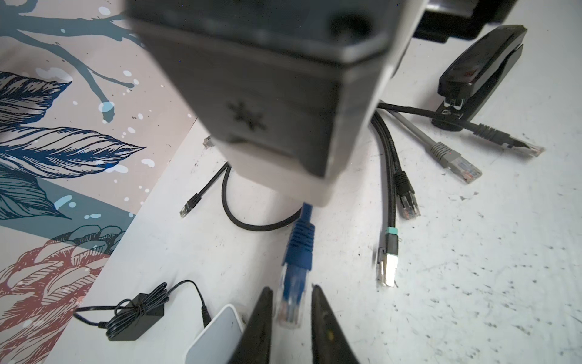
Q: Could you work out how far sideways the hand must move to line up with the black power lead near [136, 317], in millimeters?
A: 163 left
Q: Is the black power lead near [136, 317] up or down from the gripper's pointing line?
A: down
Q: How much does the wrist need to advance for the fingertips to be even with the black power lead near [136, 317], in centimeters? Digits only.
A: 7.4
